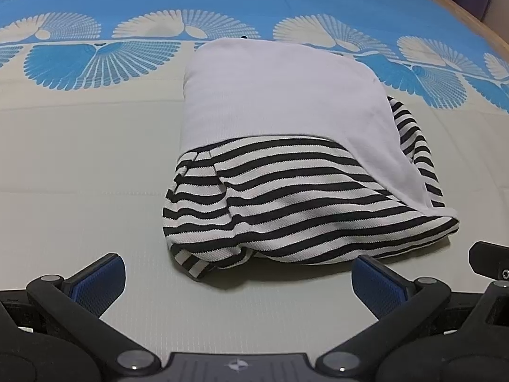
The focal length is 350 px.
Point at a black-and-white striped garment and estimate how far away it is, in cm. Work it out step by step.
Position in the image: (283, 198)
Opposite edges: (301, 136), (315, 264)
Size in the image = sqrt((315 - 301)^2 + (264 - 136)^2) = 129 px
True size: about 11.6 cm
Depth = focal length * true size / size in the image = 350 * 11.6 / 129 = 31.5 cm
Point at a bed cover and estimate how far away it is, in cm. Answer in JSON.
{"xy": [27, 115], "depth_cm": 40.8}
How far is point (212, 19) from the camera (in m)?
0.659
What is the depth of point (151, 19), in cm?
63.1
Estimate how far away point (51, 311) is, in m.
0.071
